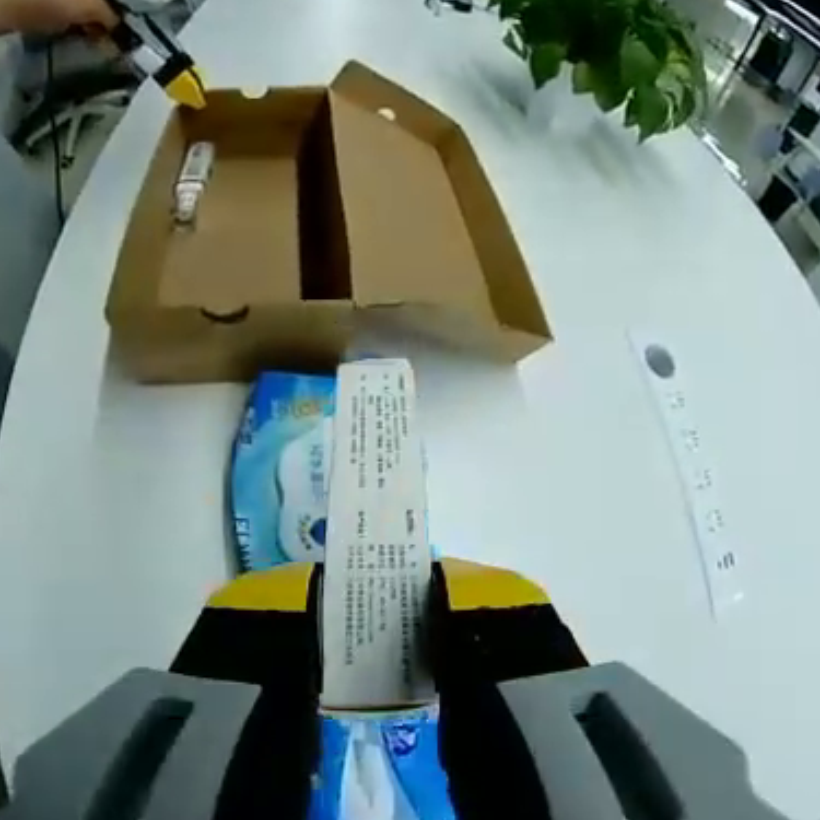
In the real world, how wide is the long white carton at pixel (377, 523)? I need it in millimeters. It's about 26 millimeters across.
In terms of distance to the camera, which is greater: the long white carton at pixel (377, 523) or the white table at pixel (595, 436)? The white table is farther.
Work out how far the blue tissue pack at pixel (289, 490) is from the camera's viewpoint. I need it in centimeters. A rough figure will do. 25 centimeters.
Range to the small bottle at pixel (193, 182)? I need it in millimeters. About 393 millimeters.
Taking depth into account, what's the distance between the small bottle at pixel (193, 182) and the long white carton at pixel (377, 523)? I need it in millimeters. That's roughly 391 millimeters.
